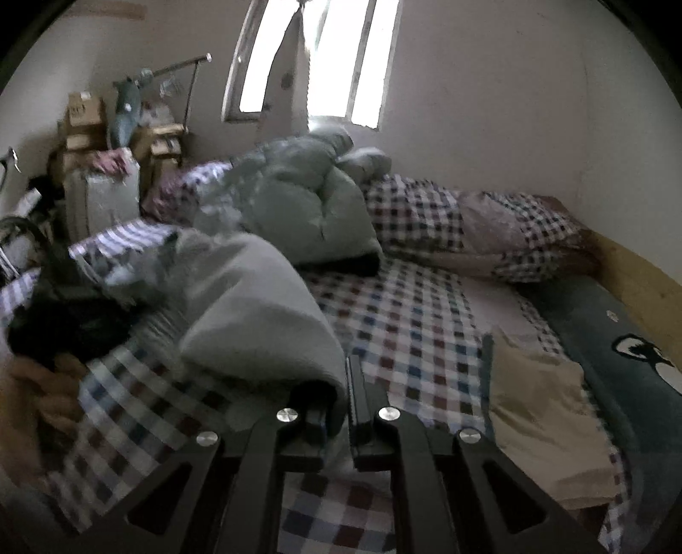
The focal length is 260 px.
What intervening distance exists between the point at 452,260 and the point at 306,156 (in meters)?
0.543

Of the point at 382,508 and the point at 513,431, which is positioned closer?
the point at 382,508

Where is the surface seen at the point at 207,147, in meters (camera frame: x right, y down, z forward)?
(-0.807, -0.931, 1.312)

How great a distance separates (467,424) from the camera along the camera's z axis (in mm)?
332

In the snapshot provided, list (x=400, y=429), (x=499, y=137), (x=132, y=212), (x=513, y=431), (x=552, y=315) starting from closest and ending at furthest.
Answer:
(x=400, y=429), (x=513, y=431), (x=552, y=315), (x=499, y=137), (x=132, y=212)

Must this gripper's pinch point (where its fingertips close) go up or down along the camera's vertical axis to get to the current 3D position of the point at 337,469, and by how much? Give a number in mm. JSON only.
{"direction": "down", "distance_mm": 150}

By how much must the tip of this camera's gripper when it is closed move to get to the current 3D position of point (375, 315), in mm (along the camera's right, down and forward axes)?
(79, 3, 400)

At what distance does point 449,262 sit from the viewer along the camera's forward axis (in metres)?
0.794

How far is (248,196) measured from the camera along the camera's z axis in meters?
0.703

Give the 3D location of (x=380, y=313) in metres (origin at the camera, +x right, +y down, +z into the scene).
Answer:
(0.092, 0.036, 0.540)

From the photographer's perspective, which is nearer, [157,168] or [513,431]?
[513,431]

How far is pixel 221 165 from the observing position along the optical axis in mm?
950

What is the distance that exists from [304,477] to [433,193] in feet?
3.014

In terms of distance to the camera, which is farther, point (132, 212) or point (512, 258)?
point (132, 212)

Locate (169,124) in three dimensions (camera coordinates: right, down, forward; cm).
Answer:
(-107.6, -110.7, 116.0)

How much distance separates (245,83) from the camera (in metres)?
1.149

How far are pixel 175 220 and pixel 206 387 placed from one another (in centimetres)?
83.4

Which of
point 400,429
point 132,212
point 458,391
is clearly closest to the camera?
point 400,429

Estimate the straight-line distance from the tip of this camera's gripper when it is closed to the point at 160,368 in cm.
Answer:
30.8

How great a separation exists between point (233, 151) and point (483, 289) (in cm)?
147.1

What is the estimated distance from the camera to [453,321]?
55.9 cm

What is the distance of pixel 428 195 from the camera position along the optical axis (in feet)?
2.723

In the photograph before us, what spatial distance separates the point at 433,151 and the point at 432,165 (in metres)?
0.072

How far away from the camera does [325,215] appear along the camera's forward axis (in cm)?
57.2

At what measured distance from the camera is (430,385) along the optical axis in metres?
0.392

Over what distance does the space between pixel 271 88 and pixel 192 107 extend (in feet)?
2.112

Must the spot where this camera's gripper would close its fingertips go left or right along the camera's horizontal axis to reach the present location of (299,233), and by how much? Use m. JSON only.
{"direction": "left", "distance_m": 0.080}
